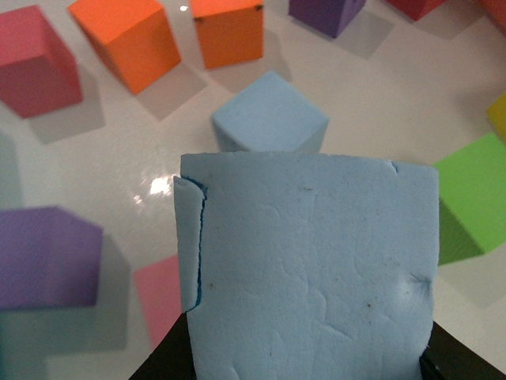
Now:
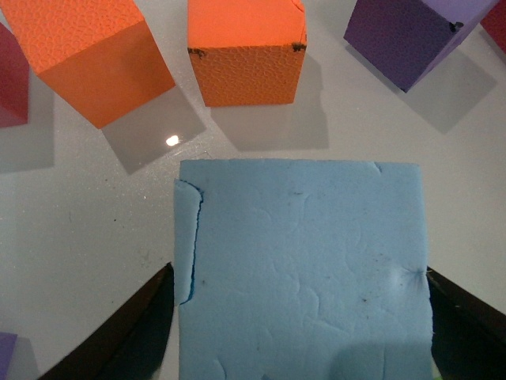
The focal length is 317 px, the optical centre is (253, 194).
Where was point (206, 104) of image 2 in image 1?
[206, 65]
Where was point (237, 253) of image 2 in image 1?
moved
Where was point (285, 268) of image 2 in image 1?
moved
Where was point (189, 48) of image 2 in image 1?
[193, 18]
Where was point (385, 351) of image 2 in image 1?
moved
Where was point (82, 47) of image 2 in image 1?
[129, 27]
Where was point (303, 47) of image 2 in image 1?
[262, 7]
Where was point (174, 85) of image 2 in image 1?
[181, 59]
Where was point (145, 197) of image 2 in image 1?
[174, 132]
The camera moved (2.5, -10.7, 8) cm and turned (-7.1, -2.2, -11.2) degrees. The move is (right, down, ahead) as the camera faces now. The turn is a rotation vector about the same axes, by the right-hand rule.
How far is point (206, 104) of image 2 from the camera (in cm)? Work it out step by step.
In image 1: (206, 65)
Lens distortion: small
With the camera's turn undone = (206, 65) rotated by (7.1, 2.2, 11.2) degrees = (247, 11)
Shift in y = 11 - 104 = -93 px
Pixels from centre = 11 - 194 = -183 px
Depth = (focal length * move down - pixels from centre * move ahead) / shift = (317 * (-10.7) - (-183) * 8) / (-93) = (-3391.9 - (-1464)) / (-93) = -1927.9 / (-93) = 20.7 cm
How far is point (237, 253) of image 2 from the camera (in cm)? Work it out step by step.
In image 1: it moved, so can't triangulate
Depth ~ 7.5 cm
